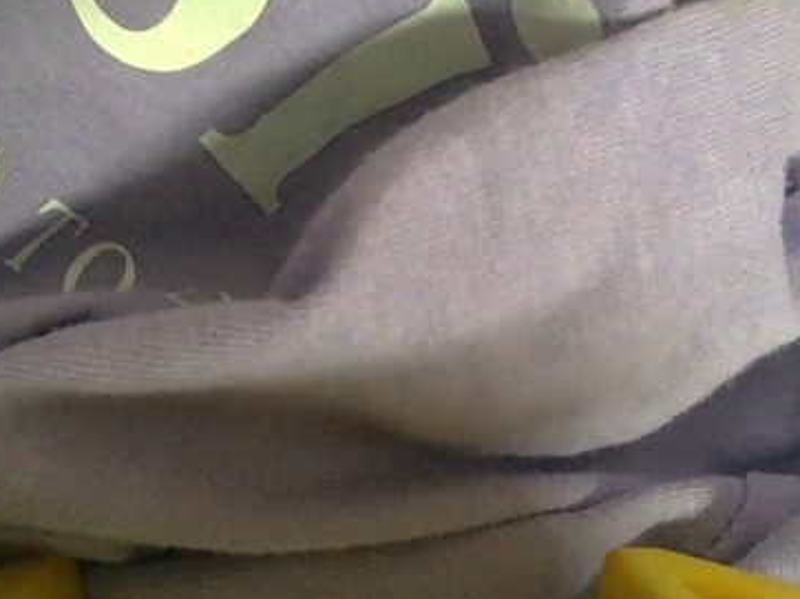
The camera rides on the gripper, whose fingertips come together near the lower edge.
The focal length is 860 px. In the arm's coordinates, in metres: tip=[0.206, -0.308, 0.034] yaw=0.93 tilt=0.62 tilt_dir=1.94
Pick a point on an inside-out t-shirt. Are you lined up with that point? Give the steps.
Inside-out t-shirt: at (500, 299)
Where the gripper would land if lowered vertically: (346, 590)
Error right in the picture ≈ 0.007 m
Error up in the picture ≈ 0.031 m
Picture right, in the arm's axes = (cos(yaw), sin(yaw)) = (cos(0.93), sin(0.93)) = (0.598, 0.802)
Picture up, in the arm's axes = (-sin(yaw), cos(yaw)) = (-0.802, 0.598)
Move = error right × picture right + error up × picture up = 0.007 × (0.598, 0.802) + 0.031 × (-0.802, 0.598) = (-0.021, 0.024) m
Goal = tip + move = (0.206, -0.308) + (-0.021, 0.024) = (0.185, -0.284) m
Length of the move = √((-0.021)² + 0.024²) = 0.032 m
Lined up (within 0.02 m)? 0.032 ≥ 0.02, so no
